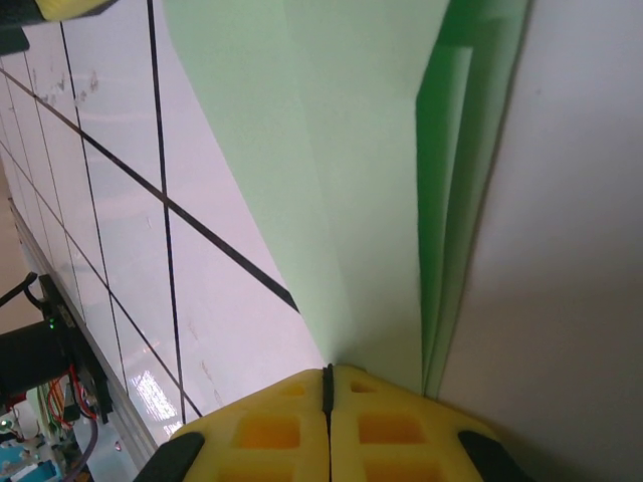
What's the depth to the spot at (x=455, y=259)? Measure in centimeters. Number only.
6.4

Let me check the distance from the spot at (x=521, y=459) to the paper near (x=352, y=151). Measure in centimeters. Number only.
6.0

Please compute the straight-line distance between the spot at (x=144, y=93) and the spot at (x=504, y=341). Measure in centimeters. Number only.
13.3

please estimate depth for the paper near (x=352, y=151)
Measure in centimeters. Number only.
7.1

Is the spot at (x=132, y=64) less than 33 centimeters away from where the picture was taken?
Yes.

